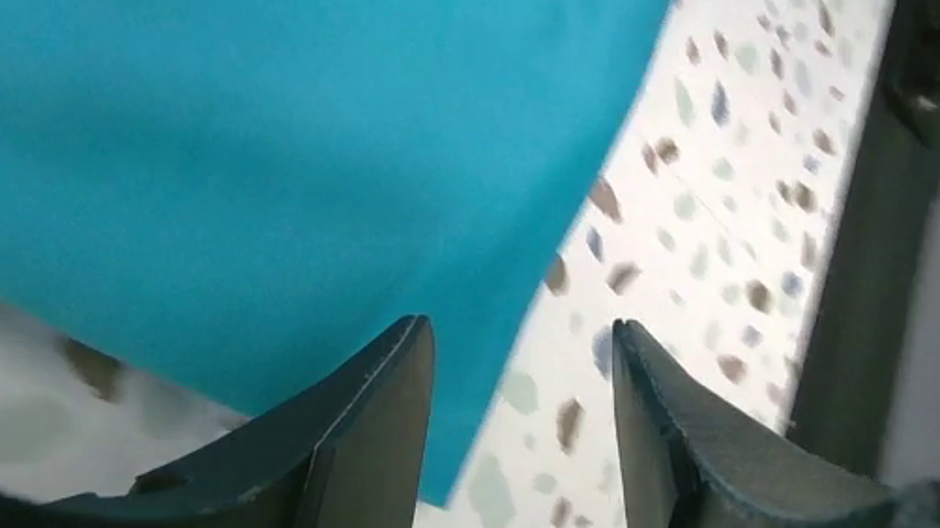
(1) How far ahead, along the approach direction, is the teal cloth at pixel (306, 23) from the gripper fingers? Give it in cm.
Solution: 8.4 centimeters forward.
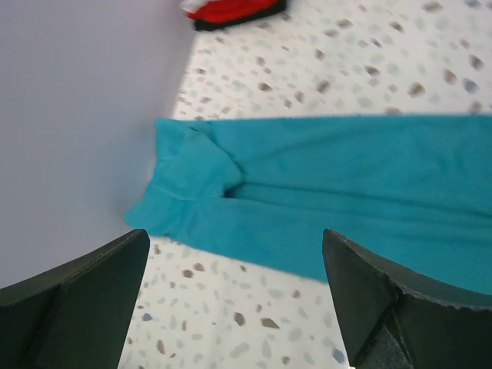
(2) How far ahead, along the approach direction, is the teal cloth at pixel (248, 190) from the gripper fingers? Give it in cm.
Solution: 21.9 centimeters forward.
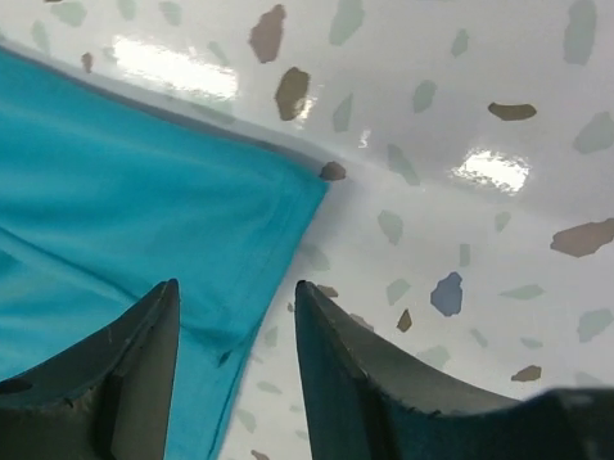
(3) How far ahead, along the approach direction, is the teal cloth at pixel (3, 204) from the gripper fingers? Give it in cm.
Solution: 10.4 centimeters forward.
